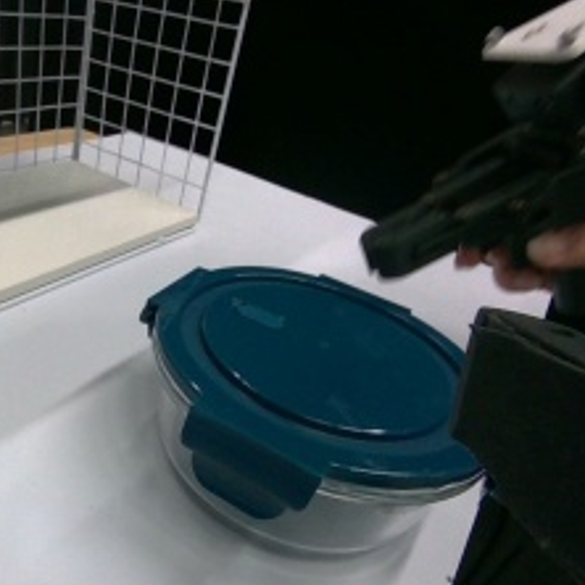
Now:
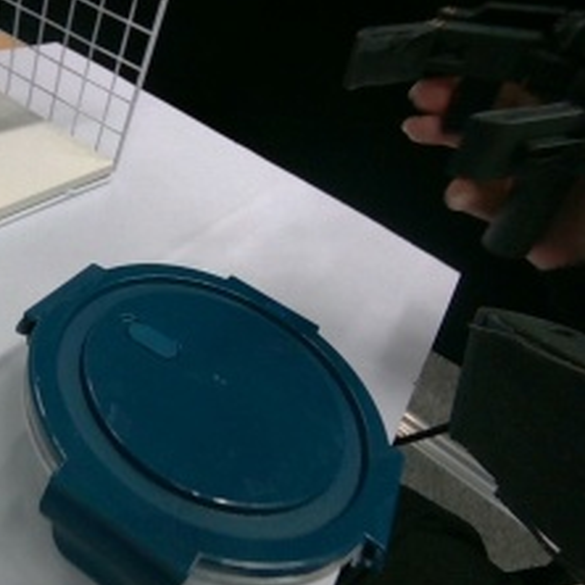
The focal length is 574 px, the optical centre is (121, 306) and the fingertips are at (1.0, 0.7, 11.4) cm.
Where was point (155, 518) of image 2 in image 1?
[286, 437]
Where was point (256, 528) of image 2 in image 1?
[381, 448]
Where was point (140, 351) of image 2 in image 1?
[251, 324]
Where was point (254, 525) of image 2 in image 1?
[378, 446]
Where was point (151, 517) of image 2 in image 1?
[283, 436]
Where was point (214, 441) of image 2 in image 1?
[329, 386]
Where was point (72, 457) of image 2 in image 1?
[205, 391]
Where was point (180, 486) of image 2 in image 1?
[304, 416]
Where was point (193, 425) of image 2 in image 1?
[307, 374]
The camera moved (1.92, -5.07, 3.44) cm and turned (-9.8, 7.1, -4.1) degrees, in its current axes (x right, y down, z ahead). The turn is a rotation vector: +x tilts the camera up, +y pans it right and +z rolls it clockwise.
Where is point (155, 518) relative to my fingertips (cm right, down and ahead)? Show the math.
Match in image 1: (286, 437)
Lens distortion: small
Corrected for the turn = (286, 437) rotated by (9.8, -7.1, 4.1) degrees = (202, 343)
Parallax in y = 343 - 518 = -175 px
Pixels from centre = 343 - 306 = 37 px
Depth = (focal length * move down - pixels from centre * move ahead) / parallax = (574 * (-5.07) - 37 * 3.44) / (-175) = (-2910.18 - 127.28) / (-175) = -3037.46 / (-175) = 17.4 cm
Right of the camera = (x - centre x) * depth / focal length = (155 - 121) * 17.4 / 574 = 1.0 cm
Down from the camera = (y - centre y) * depth / focal length = (518 - 306) * 17.4 / 574 = 6.4 cm
From the fingertips = (right, down, depth) - fingertips = (1.0, 6.4, 17.4) - (1.0, 0.7, 11.4) = (0.0, 5.7, 6.0) cm
If I closed now, would that point be between the fingertips? no
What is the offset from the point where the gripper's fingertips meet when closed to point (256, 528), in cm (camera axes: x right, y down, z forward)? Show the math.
Match in image 1: (381, 448)
Lens distortion: small
Corrected for the turn = (381, 448) rotated by (9.8, -7.1, 4.1) degrees = (287, 357)
Parallax in y = 357 - 528 = -171 px
Pixels from centre = 357 - 306 = 51 px
Depth = (focal length * move down - pixels from centre * move ahead) / parallax = (574 * (-5.07) - 51 * 3.44) / (-171) = (-2910.18 - 175.44) / (-171) = -3085.62 / (-171) = 18.0 cm
Right of the camera = (x - centre x) * depth / focal length = (256 - 121) * 18.0 / 574 = 4.2 cm
Down from the camera = (y - centre y) * depth / focal length = (528 - 306) * 18.0 / 574 = 7.0 cm
From the fingertips = (right, down, depth) - fingertips = (4.2, 7.0, 18.0) - (1.0, 0.7, 11.4) = (3.2, 6.3, 6.6) cm
If I closed now, would that point be between the fingertips? no
